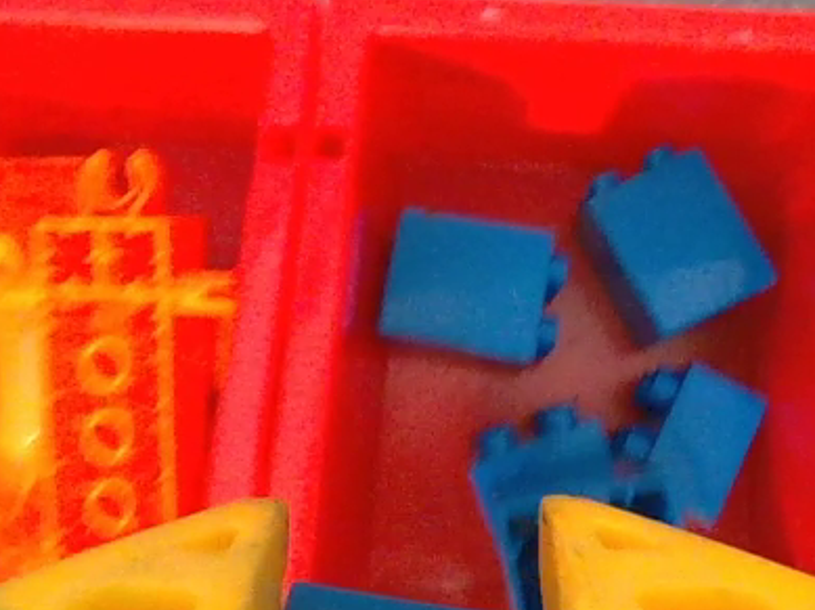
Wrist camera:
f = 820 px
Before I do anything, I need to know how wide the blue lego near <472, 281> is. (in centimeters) Roughly 3.9 cm.
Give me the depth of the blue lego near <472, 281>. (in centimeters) Approximately 19.8 cm.
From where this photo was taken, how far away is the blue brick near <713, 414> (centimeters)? Roughly 18.8 cm from the viewpoint.
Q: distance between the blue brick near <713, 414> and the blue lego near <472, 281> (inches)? Somewhere around 2.5 in.
